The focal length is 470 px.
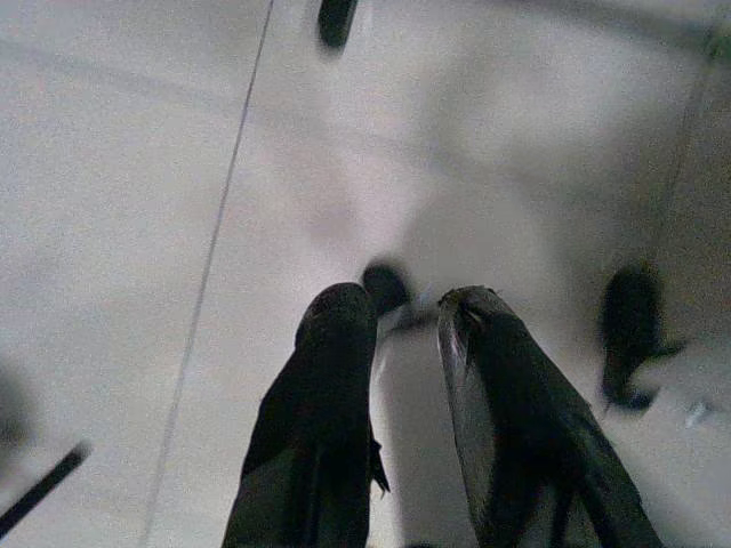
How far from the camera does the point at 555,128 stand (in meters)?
0.596

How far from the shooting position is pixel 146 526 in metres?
0.683

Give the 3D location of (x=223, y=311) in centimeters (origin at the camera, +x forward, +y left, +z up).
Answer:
(64.0, 20.1, -5.2)

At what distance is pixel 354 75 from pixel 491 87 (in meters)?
0.176

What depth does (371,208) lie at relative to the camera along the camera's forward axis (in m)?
0.612

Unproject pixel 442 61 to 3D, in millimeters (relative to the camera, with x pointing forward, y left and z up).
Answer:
(589, -93, 270)

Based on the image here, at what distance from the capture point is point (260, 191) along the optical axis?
61.6 cm

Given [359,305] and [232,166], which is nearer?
[359,305]

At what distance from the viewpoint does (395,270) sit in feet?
2.031

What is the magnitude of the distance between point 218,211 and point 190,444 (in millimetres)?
336

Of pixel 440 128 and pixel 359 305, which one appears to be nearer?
pixel 359 305

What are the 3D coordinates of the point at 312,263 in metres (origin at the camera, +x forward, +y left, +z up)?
(0.626, 0.076, 0.014)

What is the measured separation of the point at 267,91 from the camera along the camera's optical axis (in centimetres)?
60.2

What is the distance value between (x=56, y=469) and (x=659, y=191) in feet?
3.052

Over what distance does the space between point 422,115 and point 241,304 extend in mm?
347

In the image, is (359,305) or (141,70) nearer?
(359,305)

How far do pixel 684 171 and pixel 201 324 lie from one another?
67.4 centimetres

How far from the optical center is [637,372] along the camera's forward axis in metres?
0.586

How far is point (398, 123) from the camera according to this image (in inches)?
23.58

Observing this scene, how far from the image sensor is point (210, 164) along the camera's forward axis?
61.5 cm

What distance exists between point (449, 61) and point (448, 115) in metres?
0.068
